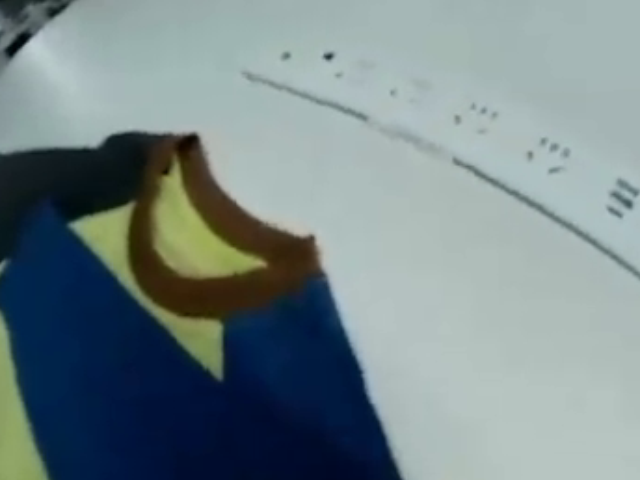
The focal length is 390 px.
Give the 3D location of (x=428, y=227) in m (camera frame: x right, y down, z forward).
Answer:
(0.048, -0.006, 0.171)

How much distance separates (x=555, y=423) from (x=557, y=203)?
10.3 centimetres

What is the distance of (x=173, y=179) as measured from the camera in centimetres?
21.8

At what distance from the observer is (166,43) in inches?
14.72

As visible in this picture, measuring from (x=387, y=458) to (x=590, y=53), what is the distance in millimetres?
301

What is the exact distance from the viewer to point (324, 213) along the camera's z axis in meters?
0.189

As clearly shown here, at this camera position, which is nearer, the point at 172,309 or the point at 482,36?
the point at 172,309

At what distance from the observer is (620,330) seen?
12.3cm

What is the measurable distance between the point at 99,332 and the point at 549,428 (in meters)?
0.212

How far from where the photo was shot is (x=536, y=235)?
155 millimetres

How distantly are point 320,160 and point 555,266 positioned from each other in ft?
0.422

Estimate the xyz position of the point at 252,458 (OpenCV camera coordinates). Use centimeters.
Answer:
(-2.9, 7.9, 12.9)

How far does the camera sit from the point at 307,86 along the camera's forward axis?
0.812 ft

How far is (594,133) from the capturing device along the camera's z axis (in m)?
0.179

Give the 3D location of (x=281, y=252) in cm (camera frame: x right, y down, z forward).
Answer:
(-1.7, 0.5, 17.4)

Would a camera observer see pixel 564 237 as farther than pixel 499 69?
No

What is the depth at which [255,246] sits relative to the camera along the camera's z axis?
179 millimetres

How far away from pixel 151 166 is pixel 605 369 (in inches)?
10.35

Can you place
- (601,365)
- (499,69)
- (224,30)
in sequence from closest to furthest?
(601,365) → (499,69) → (224,30)

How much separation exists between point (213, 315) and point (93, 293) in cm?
8.5

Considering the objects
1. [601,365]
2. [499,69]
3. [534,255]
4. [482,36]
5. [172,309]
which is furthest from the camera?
[482,36]

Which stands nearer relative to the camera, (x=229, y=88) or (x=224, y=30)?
(x=229, y=88)

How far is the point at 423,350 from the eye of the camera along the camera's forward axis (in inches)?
5.62
